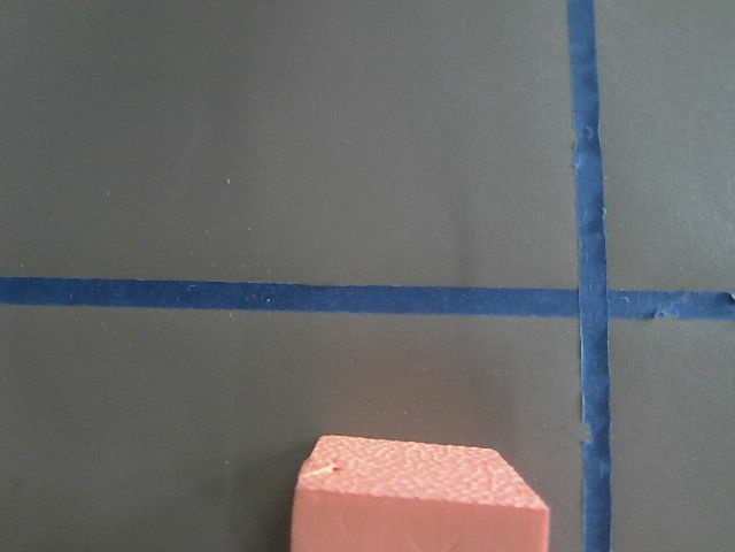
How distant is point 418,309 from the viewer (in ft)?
0.615

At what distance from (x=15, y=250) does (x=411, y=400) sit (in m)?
0.151

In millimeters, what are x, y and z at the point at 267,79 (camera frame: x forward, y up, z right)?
(197, 73, -37)

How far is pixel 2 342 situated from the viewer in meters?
0.188

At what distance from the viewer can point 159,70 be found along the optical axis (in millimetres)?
197

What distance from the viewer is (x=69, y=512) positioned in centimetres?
18.2

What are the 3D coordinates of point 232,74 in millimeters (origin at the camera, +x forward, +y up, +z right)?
(197, 76, -50)

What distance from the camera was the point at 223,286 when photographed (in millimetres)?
189

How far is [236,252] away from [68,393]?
0.249 feet

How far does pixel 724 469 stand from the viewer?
18.1 centimetres

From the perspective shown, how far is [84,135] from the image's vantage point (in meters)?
0.195

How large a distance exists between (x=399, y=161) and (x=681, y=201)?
102 millimetres

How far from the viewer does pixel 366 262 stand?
0.622 ft

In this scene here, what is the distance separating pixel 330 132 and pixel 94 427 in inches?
5.21

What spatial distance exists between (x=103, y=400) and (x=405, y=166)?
134mm

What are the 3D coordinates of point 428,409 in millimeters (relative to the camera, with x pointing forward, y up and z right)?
(184, -45, 21)

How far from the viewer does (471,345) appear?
0.186 meters

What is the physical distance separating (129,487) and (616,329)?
6.95 inches
